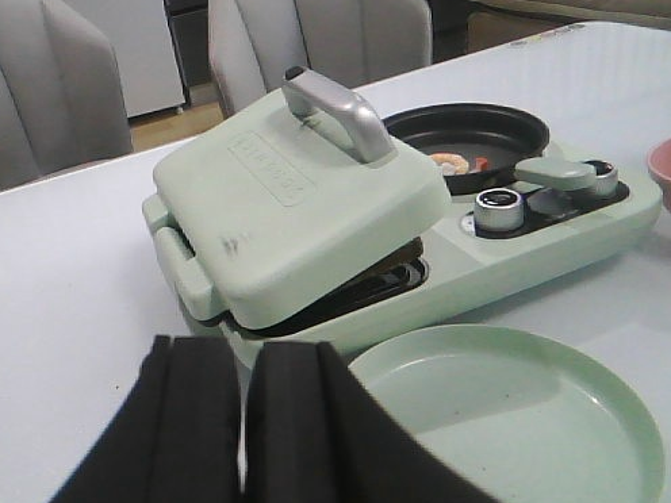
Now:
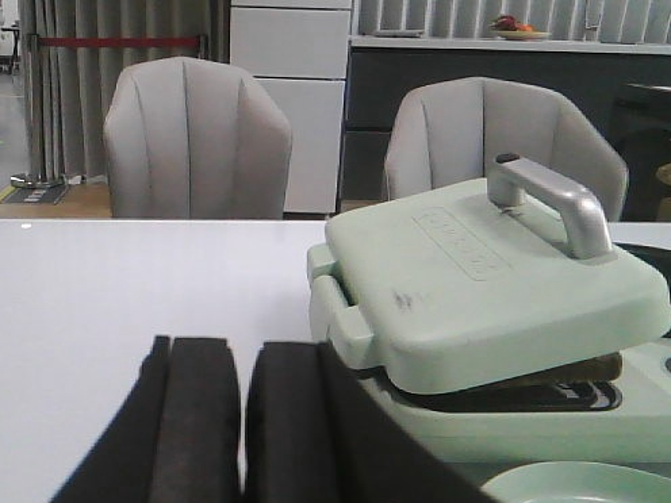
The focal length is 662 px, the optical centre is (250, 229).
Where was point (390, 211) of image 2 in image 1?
[207, 145]
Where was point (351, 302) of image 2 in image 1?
[191, 250]
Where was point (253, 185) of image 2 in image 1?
[90, 110]
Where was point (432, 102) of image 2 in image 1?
out of view
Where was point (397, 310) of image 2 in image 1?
[226, 257]
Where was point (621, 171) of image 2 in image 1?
[424, 9]
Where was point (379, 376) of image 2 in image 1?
[227, 319]
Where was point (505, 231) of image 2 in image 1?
[306, 146]
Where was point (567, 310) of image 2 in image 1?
[364, 218]
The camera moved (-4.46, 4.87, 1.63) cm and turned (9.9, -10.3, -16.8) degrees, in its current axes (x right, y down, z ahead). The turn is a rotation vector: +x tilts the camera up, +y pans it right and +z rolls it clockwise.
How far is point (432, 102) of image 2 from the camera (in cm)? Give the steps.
Same point in image 1: out of view, so can't triangulate
Estimated depth ≈ 139.0 cm
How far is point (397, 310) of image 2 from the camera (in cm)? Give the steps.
Same point in image 1: (226, 257)
Lens distortion: small
Without the rotation = (226, 257) rotated by (-9.9, 10.3, 16.8) degrees = (321, 382)
Disparity in x = 321 − 397 = -76 px
Pixels from centre = 321 − 250 = 71 px
Depth = (focal length × move right − pixels from centre × move ahead) ÷ disparity = (662 × (-4.46) − 71 × 1.63) ÷ (-76) = (-2952.52 − 115.73) ÷ (-76) = -3068.25 ÷ (-76) = 40.4 cm
